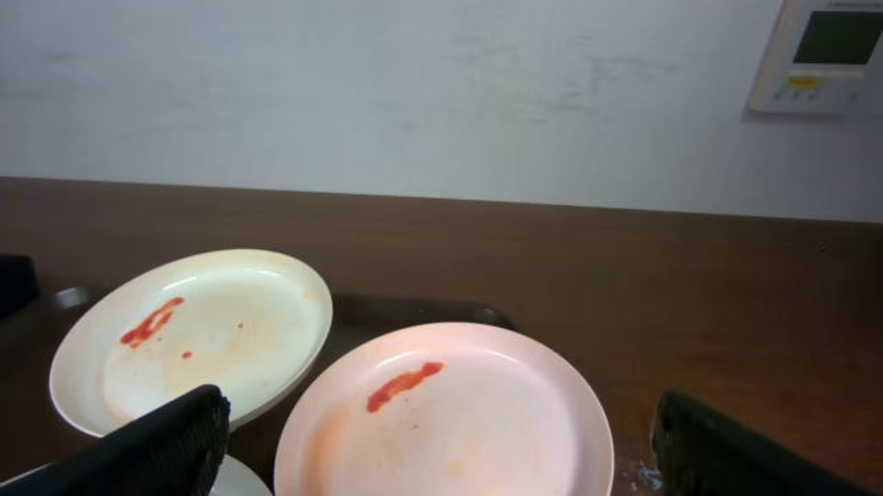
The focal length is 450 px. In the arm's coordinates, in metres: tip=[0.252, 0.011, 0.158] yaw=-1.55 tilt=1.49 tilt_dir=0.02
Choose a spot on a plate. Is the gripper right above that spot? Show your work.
Plate: pixel (449, 411)
Spot straight below the gripper: below the image
Error right in the image ≈ 0.010 m
Error up in the image ≈ 0.142 m
Image right, in the arm's axes = (cos(yaw), sin(yaw)) = (cos(-1.55), sin(-1.55)) = (0.021, -1.000)
Image up, in the arm's axes = (-sin(yaw), cos(yaw)) = (1.000, 0.021)
Move = error right × image right + error up × image up = 0.010 × (0.021, -1.000) + 0.142 × (1.000, 0.021) = (0.142, -0.007) m
Target = tip + move = (0.252, 0.011) + (0.142, -0.007) = (0.394, 0.004) m
Length of the move = √(0.142² + (-0.007)²) = 0.142 m
Lined up (within 0.02 m)? 0.142 ≥ 0.02, so no
